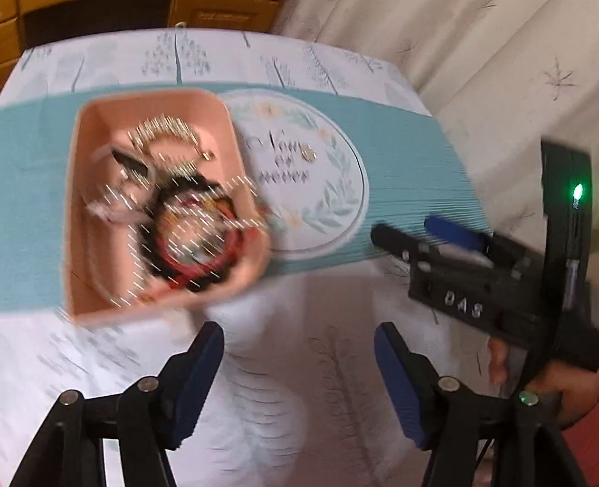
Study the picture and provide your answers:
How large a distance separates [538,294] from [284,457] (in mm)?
210

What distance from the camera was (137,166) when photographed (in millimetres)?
205

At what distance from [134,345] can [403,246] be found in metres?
0.198

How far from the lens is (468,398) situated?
0.062 m

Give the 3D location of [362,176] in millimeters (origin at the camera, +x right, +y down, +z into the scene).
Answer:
(71, -75, 320)

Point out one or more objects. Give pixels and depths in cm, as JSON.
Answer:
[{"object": "pink tray", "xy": [85, 213], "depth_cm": 17.4}]

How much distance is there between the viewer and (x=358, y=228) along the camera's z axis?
0.950 feet

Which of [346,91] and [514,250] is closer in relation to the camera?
[514,250]

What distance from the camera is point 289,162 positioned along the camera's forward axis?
286mm

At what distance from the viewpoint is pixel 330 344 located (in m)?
0.232

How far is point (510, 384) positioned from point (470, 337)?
0.595 ft

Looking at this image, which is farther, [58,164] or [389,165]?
[389,165]

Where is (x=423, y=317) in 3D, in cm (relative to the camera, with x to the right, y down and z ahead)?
(13.1, 7.8, 28.2)

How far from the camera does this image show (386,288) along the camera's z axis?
276 millimetres

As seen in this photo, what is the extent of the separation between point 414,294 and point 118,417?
0.486ft

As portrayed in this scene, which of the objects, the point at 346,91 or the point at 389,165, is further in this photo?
the point at 346,91

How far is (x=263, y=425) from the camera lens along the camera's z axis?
0.187m

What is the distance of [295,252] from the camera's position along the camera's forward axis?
0.252 m
